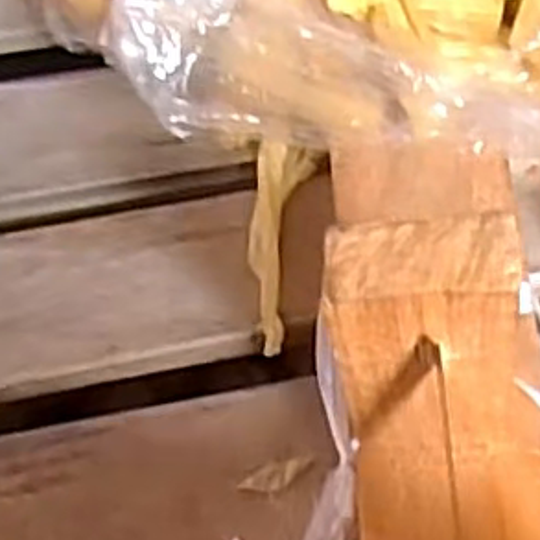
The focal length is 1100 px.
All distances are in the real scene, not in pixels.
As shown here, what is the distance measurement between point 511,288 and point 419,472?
103 mm

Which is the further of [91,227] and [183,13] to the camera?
[91,227]

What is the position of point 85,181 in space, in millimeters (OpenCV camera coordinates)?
(-65, -32, 399)

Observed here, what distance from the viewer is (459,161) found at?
357 millimetres

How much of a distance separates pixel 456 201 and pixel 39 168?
6.02 inches

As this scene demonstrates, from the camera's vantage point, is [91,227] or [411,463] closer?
[411,463]

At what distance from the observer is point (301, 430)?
0.349m

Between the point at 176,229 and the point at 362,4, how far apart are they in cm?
10.1

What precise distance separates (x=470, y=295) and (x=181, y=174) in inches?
7.62

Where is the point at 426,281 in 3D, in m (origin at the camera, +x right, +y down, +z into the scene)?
(0.033, 0.002, 0.229)

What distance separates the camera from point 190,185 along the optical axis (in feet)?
1.309

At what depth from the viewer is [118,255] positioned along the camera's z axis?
38.4 cm

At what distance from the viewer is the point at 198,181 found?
39.8 cm

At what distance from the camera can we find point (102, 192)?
398mm

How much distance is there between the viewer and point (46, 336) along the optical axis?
0.375 m

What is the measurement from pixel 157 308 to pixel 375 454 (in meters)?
0.097

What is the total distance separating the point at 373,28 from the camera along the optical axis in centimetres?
36.1

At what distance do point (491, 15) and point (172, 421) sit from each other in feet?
0.570

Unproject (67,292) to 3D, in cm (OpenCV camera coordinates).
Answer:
(-6.8, 0.7, 38.1)

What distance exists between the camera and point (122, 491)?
1.135ft
